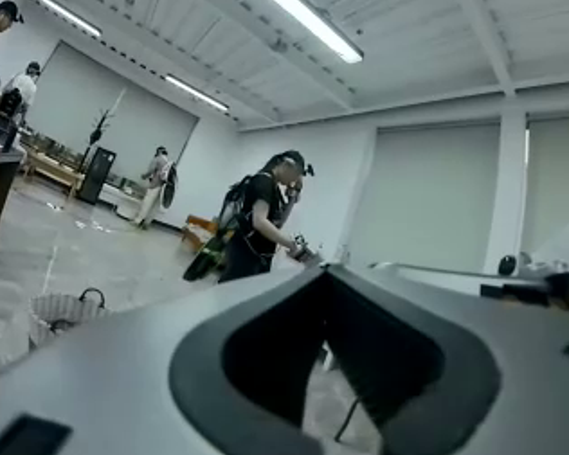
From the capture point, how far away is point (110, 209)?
206.42 inches

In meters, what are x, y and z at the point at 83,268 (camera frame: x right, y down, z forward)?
(-1.878, 0.498, 2.419)

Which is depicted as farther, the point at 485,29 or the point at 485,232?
the point at 485,232

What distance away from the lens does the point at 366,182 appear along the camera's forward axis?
10.718ft

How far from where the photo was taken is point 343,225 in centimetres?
330.8

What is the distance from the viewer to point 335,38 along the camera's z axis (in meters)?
1.80

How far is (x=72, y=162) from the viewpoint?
4.69 m

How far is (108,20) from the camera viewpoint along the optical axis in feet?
9.51

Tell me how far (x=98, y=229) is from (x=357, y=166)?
3.77 meters

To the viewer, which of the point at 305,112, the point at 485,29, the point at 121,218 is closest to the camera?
the point at 485,29

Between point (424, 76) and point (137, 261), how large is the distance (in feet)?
13.24

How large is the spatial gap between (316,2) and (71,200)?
4.98m

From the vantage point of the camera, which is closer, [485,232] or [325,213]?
[485,232]

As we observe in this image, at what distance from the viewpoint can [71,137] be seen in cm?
460.6

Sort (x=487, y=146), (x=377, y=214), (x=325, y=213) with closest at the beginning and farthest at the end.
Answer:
(x=487, y=146) < (x=377, y=214) < (x=325, y=213)

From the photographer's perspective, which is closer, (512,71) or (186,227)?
(512,71)

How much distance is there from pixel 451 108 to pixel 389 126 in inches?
33.36

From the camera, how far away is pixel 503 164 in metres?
1.92

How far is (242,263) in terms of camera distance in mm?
1891

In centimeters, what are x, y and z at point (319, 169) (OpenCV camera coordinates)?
(50.1, -81.5, 384.5)

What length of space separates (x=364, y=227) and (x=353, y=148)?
3.575 ft

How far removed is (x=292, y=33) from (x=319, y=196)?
2.16 meters

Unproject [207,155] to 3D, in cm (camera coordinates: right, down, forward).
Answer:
(-161.6, -142.7, 547.4)
